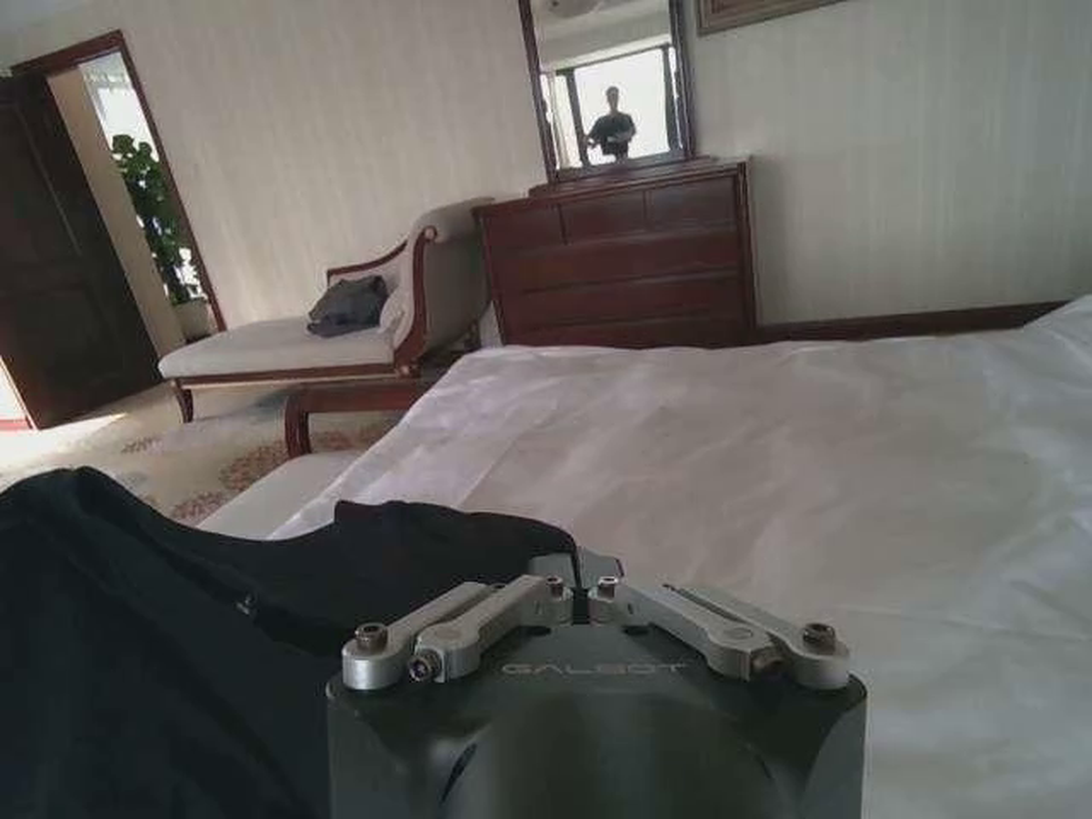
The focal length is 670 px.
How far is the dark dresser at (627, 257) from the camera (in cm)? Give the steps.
Real size ≈ 112.8 cm
Endpoints: (488, 266), (749, 250)
Size in the image = √((749 - 488)² + (266 - 250)²) = 261 px
Depth = focal length · real size / size in the image = 670 · 112.8 / 261 = 289.6 cm
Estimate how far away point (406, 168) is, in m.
3.502
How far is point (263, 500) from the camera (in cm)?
148.3
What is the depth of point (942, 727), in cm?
47.3
